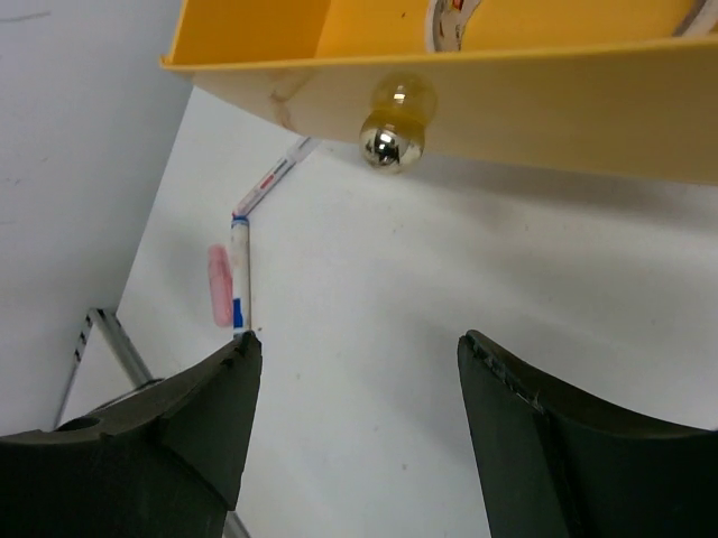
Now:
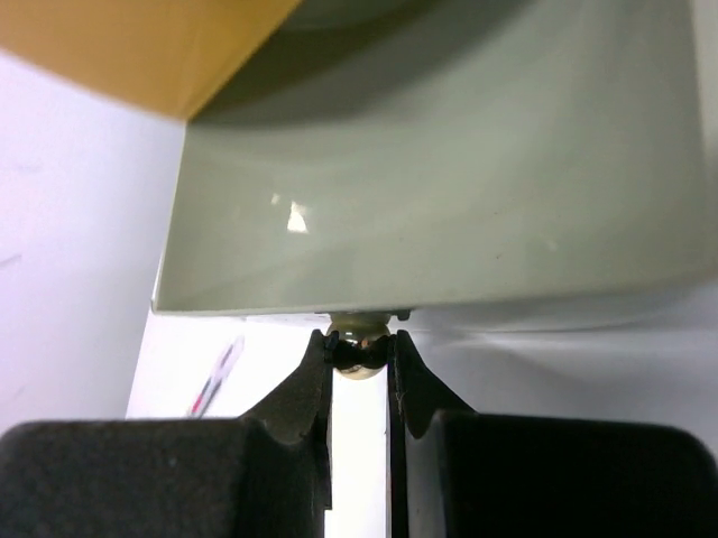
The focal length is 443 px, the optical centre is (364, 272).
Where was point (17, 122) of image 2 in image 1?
out of view
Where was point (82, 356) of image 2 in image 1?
[107, 141]
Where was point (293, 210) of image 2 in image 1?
out of view
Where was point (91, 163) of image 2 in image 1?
out of view
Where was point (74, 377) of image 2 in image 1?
[98, 159]
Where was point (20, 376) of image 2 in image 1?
[48, 145]
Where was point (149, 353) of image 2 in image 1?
[190, 144]
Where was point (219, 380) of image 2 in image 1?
[293, 163]
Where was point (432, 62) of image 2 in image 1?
out of view
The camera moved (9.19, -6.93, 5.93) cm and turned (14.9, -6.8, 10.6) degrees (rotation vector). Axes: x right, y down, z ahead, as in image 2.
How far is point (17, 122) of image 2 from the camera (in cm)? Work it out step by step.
In image 1: out of view, so can't triangulate
Estimated depth ≈ 51.5 cm
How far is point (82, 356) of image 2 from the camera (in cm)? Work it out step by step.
In image 1: (107, 141)
Lens distortion: small
Without the rotation = (107, 141) rotated by (-14.9, 6.8, -10.6) degrees = (171, 303)
Shift in x = 171 - 82 = 89 px
Pixels from centre = 171 - 364 = -193 px
Depth = (focal length · move right - pixels from centre · move ahead) / shift = (443 · 9.19 - (-193) · 5.93) / 89 = (4071.17 - (-1144.49)) / 89 = 5215.66 / 89 = 58.6 cm
